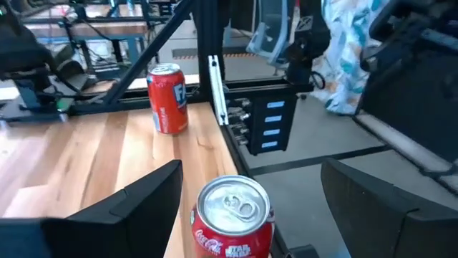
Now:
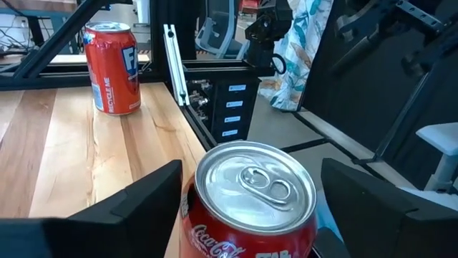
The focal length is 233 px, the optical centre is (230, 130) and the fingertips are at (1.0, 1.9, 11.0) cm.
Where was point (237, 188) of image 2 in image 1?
[221, 208]
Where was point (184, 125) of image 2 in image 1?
[221, 144]
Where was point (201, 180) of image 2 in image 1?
[201, 203]
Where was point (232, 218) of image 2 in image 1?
[215, 226]
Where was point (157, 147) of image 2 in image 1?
[197, 163]
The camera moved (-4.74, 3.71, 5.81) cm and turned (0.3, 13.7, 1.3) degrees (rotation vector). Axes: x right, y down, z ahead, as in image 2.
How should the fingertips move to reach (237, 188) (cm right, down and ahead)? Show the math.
Match in image 1: (221, 208)
Lens distortion: small
With the camera's turn undone = (221, 208) rotated by (-0.3, -13.7, -1.3) degrees = (165, 213)
Parallax in x = 165 − 237 = -72 px
Pixels from centre = 165 − 230 = -65 px
Depth = (focal length × move right − pixels from centre × move ahead) ÷ parallax = (233 × (-4.74) − (-65) × 5.81) ÷ (-72) = (-1104.42 − (-377.65)) ÷ (-72) = -726.77 ÷ (-72) = 10.1 cm
Right of the camera = (x − centre x) × depth ÷ focal length = (237 − 230) × 10.1 ÷ 233 = 0.3 cm
Down from the camera = (y − centre y) × depth ÷ focal length = (188 − 130) × 10.1 ÷ 233 = 2.5 cm
From the fingertips = (right, down, depth) − fingertips = (0.3, 2.5, 10.1) − (1.0, 1.9, 11.0) = (-0.7, 0.6, -0.9) cm
Between the fingers? yes
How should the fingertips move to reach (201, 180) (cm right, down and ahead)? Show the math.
Match in image 1: (201, 203)
Lens distortion: small
With the camera's turn undone = (201, 203) rotated by (-0.3, -13.7, -1.3) degrees = (143, 210)
Parallax in x = 143 − 201 = -58 px
Pixels from centre = 143 − 230 = -87 px
Depth = (focal length × move right − pixels from centre × move ahead) ÷ parallax = (233 × (-4.74) − (-87) × 5.81) ÷ (-58) = (-1104.42 − (-505.47)) ÷ (-58) = -598.95 ÷ (-58) = 10.3 cm
Right of the camera = (x − centre x) × depth ÷ focal length = (201 − 230) × 10.3 ÷ 233 = -1.3 cm
Down from the camera = (y − centre y) × depth ÷ focal length = (180 − 130) × 10.3 ÷ 233 = 2.2 cm
From the fingertips = (right, down, depth) − fingertips = (-1.3, 2.2, 10.3) − (1.0, 1.9, 11.0) = (-2.3, 0.3, -0.7) cm
Between the fingers? maybe
